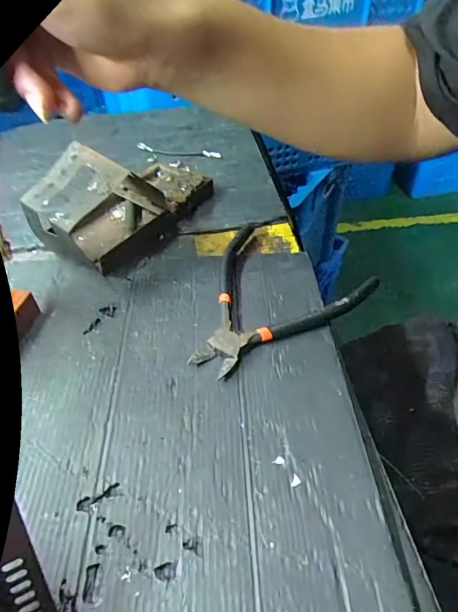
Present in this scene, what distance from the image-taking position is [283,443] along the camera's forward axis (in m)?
0.25

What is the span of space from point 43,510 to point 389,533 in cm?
17.3

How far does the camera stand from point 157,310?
13.23 inches

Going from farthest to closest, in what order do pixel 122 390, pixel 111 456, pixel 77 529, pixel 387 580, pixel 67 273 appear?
1. pixel 67 273
2. pixel 122 390
3. pixel 111 456
4. pixel 77 529
5. pixel 387 580

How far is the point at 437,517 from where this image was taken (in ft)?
1.02

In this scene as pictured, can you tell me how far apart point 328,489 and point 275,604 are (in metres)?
0.06

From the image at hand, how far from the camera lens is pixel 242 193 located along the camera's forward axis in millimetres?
457

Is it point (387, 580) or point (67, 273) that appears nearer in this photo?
point (387, 580)

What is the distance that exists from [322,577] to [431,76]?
0.31m

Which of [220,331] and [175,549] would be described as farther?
[220,331]

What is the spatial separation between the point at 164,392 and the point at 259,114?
19.1 centimetres

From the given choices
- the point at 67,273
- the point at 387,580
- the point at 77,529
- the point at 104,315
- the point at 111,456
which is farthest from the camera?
the point at 67,273

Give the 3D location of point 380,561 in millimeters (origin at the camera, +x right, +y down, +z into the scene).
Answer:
(70, 118, 205)

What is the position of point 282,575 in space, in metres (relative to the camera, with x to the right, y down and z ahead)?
(0.025, 0.123, 0.203)

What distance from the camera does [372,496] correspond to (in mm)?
227

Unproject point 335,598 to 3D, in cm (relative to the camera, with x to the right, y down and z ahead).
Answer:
(4.7, 12.8, 19.5)

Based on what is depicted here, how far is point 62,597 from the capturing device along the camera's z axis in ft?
0.65

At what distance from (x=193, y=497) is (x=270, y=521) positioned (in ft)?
0.14

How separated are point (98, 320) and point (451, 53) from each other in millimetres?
295

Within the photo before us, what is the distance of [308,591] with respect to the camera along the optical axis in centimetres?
19.7

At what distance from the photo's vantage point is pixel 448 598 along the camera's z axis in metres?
0.29

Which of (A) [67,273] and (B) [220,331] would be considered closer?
(B) [220,331]

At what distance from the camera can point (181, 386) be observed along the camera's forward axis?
283 millimetres
